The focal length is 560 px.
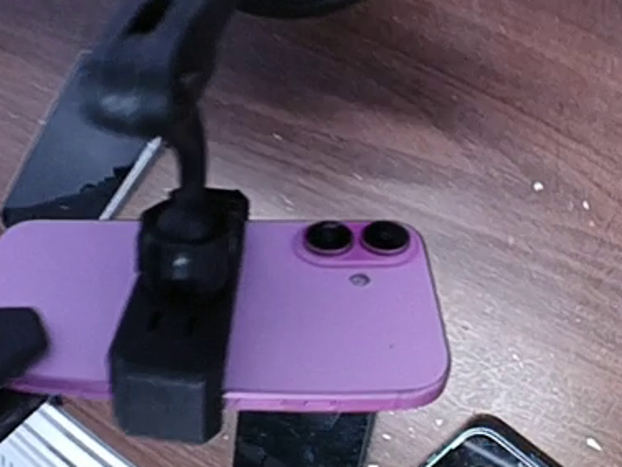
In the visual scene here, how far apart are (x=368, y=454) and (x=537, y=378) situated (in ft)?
0.314

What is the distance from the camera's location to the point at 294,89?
0.245 meters

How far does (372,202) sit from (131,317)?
139 millimetres

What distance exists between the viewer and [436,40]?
217 millimetres

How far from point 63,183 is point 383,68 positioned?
0.633 ft

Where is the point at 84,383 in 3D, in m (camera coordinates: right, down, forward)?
(-0.056, 0.039, 0.130)

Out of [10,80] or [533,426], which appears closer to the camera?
[533,426]

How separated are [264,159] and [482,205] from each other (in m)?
0.101

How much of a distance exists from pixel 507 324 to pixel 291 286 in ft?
0.398

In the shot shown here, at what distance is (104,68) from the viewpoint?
0.272ft

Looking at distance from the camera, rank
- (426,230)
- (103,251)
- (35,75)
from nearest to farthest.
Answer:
1. (103,251)
2. (426,230)
3. (35,75)

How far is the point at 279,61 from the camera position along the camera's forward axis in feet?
0.802

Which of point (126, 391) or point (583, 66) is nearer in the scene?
point (126, 391)

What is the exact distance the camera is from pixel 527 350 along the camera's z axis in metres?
0.233

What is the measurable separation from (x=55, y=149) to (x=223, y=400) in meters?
0.229

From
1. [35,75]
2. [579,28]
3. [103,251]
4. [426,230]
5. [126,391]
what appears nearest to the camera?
[126,391]

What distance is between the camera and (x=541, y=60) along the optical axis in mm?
203

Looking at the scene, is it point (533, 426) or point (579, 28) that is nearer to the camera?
point (579, 28)

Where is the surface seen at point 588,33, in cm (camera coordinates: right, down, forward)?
(11.1, -7.6, 19.4)

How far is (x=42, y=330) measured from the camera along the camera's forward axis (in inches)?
5.36

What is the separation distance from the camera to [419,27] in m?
0.218

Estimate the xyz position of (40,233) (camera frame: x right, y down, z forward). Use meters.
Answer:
(-0.091, 0.001, 0.175)

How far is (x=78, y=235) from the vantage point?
17.5cm
